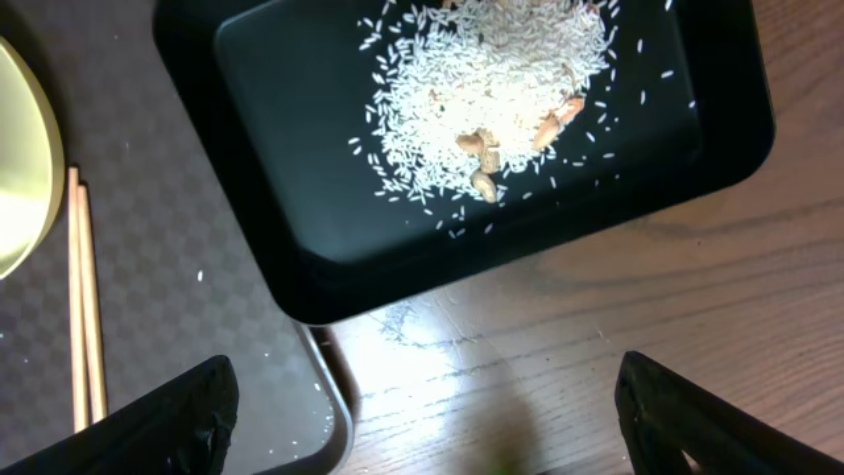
vertical error from the gripper axis to the yellow plate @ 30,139, wrist view (mm; count down as positive) = -20
the yellow plate lateral side relative to the gripper = left
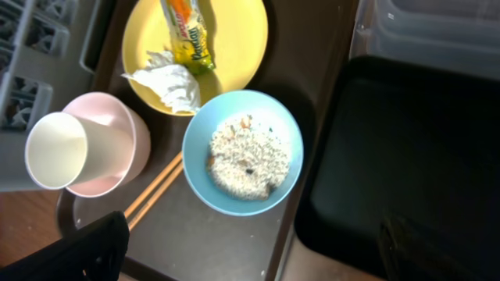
vertical error from the gripper axis to the yellow plate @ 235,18, wrist view (mm; use signs: + is down) = -78
the pale pinkish-white bowl @ 96,106 lateral side relative to the gripper = left
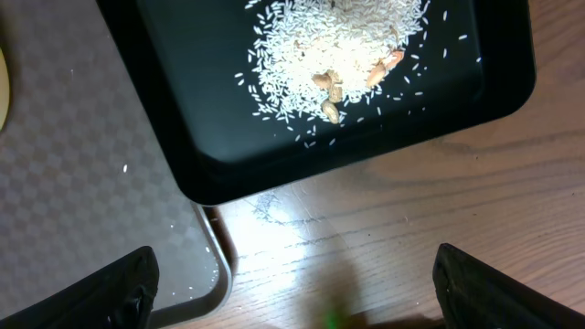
the black tray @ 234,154 lateral side relative to the gripper = left
